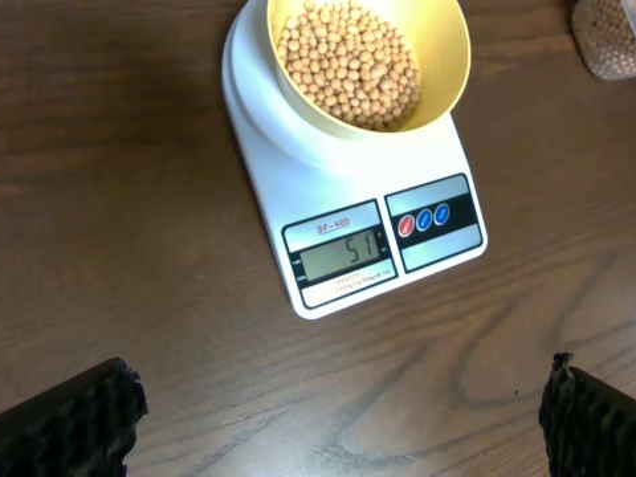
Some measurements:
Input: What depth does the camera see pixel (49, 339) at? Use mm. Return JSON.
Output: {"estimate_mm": 251}
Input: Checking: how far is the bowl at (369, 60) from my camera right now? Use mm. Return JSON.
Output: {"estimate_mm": 266}
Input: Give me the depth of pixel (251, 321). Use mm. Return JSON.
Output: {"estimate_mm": 277}
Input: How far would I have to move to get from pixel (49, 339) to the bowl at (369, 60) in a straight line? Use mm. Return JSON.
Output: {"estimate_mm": 249}
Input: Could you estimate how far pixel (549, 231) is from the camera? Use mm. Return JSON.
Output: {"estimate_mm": 341}
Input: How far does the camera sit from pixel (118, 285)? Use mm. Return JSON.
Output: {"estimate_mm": 263}
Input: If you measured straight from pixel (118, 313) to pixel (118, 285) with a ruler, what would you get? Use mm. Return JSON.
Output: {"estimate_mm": 16}
